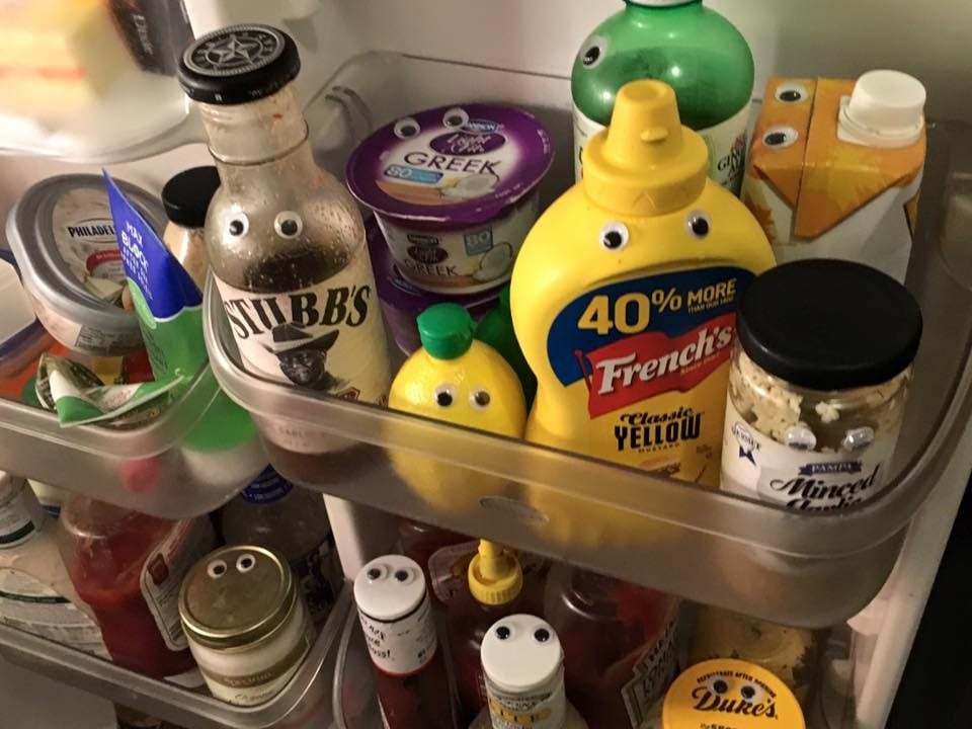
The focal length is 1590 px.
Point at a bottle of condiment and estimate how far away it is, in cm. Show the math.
Pixel: (282, 226)
Edges: (225, 28), (307, 448)
Span in the image = √((307 − 225)² + (448 − 28)²) = 428 px
Actual span ≈ 17.7 cm
Depth = focal length × actual span ÷ span in the image = 1590 × 17.7 ÷ 428 = 65.8 cm
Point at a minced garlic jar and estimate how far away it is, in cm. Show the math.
Pixel: (817, 384)
Edges: (789, 507), (847, 262)
Span in the image = √((847 − 789)² + (507 − 262)²) = 252 px
Actual span ≈ 9.4 cm
Depth = focal length × actual span ÷ span in the image = 1590 × 9.4 ÷ 252 = 59.3 cm
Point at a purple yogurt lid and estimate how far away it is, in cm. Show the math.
Pixel: (452, 164)
Edges: (348, 180), (553, 148)
Span in the image = √((553 − 348)² + (180 − 148)²) = 207 px
Actual span ≈ 9.8 cm
Depth = focal length × actual span ÷ span in the image = 1590 × 9.8 ÷ 207 = 75.3 cm
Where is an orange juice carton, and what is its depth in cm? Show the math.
Pixel: (839, 168)
Edges: (829, 257), (849, 81)
Span in the image = √((849 − 829)² + (257 − 81)²) = 177 px
Actual span ≈ 7.3 cm
Depth = focal length × actual span ÷ span in the image = 1590 × 7.3 ÷ 177 = 65.6 cm
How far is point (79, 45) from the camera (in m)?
0.713
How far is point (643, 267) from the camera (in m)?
0.609
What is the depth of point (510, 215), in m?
0.729
